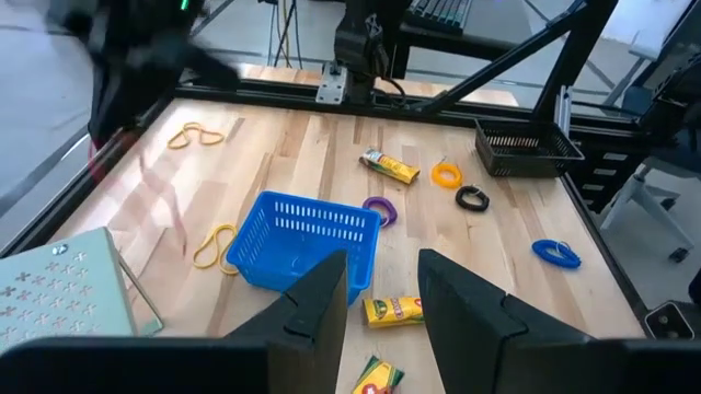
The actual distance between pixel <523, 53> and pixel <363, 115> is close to 300 millimeters.
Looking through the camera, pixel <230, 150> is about 589 millimeters away.
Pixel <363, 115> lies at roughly 701 millimeters from the camera.
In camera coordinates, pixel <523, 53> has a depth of 601 millimeters.
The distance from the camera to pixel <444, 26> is 913 millimeters.
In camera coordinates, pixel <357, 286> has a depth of 357 millimeters.
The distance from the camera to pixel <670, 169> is 1436 millimeters.
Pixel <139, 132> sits 591 millimeters from the camera.
